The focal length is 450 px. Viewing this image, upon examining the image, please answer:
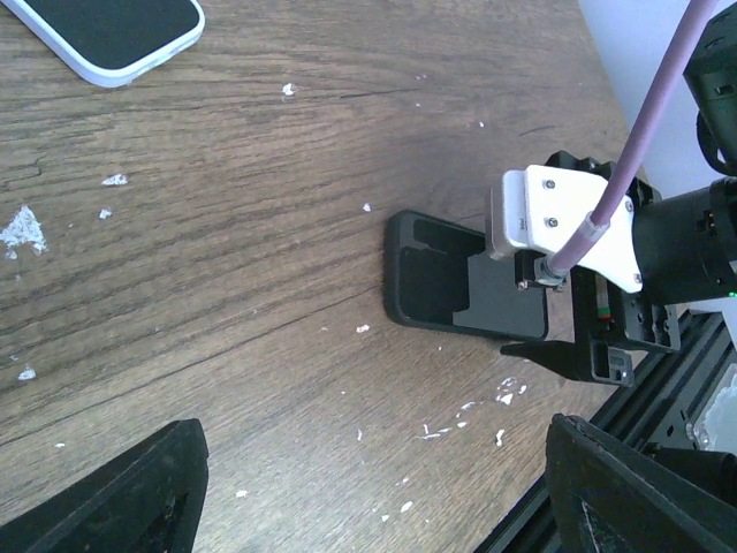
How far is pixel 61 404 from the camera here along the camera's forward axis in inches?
7.00

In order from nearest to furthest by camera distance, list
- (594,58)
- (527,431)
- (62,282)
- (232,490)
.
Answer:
1. (62,282)
2. (232,490)
3. (527,431)
4. (594,58)

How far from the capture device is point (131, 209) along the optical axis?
0.21 meters

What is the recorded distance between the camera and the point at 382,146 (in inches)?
12.17

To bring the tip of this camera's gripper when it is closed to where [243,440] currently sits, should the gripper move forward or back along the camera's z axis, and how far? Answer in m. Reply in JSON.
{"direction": "forward", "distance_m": 0.120}

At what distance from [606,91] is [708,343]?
0.33 metres

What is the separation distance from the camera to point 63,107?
0.20 meters

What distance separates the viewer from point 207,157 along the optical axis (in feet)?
0.77

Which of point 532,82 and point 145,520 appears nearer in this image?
point 145,520

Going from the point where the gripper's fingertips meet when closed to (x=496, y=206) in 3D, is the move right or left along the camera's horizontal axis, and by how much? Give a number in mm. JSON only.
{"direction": "right", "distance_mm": 62}

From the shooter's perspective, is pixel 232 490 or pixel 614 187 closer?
pixel 614 187

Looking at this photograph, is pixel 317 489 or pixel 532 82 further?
pixel 532 82

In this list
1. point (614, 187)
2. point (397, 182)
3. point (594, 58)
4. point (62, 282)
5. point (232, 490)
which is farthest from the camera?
point (594, 58)

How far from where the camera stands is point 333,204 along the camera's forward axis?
0.28 m

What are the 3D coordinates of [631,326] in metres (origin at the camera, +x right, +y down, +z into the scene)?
(0.134, 0.024, 0.232)

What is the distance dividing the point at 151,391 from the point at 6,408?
0.05 meters

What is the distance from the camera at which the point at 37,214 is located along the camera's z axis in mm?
187

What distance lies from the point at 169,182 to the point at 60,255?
0.194 feet

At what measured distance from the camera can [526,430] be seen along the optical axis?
33.0cm

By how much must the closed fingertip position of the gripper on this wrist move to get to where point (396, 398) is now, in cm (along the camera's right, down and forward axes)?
(1.4, 3.6, 17.6)

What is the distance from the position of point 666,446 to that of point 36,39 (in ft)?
1.81

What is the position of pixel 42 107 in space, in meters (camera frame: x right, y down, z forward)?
(-0.146, -0.076, 0.196)

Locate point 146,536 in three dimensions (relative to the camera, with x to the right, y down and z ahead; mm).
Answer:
(-39, 45, 78)

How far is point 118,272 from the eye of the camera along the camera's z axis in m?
0.20

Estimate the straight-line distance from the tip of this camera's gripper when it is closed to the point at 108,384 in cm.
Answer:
14.6

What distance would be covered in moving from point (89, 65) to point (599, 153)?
480mm

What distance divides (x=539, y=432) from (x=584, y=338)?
12.6 centimetres
